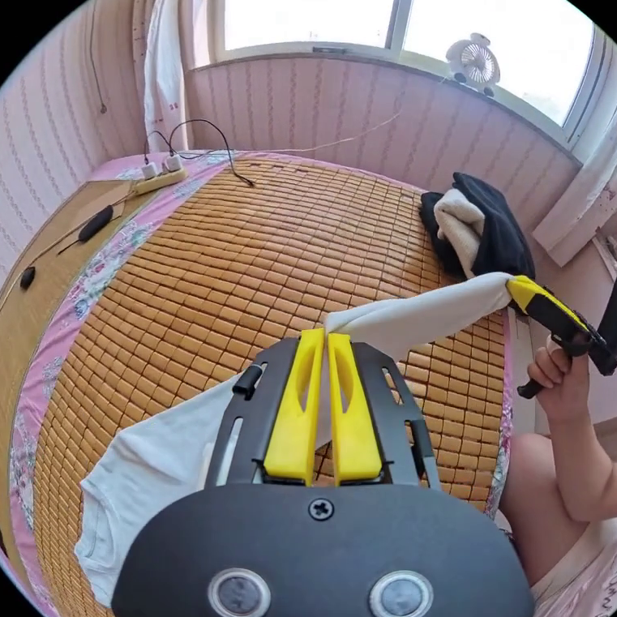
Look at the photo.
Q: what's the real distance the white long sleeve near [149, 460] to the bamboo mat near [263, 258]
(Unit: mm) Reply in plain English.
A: The distance separating the white long sleeve near [149, 460] and the bamboo mat near [263, 258] is roughly 376 mm.
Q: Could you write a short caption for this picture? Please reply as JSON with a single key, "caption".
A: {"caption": "Handling a white garment with grippers on a tiled mat"}
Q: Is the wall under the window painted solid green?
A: No, it's pink and patterned.
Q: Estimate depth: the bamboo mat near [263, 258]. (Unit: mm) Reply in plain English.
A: Along the camera's viewing axis, the bamboo mat near [263, 258] is 420 mm out.
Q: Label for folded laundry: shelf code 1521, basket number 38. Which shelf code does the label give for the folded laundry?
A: 1521
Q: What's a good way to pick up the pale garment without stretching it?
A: Grip it gently, don't pull hard.
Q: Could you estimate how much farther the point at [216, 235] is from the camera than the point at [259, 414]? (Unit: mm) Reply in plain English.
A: With the point at [259, 414] set to zero depth, the point at [216, 235] sits at 384 mm.
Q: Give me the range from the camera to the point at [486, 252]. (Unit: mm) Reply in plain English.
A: In this image, the depth of the point at [486, 252] is roughly 305 mm.
